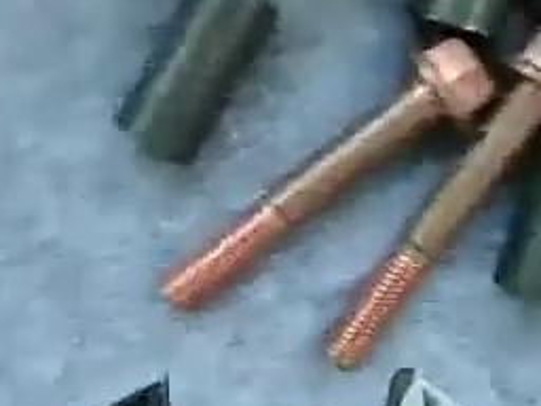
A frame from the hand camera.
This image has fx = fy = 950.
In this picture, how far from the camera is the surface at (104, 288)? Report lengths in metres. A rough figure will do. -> Maybe 0.19 metres.
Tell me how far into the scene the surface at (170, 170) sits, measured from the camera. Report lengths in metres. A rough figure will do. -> Roughly 0.19 metres from the viewpoint.
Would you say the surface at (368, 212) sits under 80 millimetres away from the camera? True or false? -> False.
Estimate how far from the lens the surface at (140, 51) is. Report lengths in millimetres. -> About 186 millimetres from the camera.
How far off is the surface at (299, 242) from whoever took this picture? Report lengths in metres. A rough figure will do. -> It's 0.19 metres away.
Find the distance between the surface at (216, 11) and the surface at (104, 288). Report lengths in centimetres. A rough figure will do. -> About 6 centimetres.
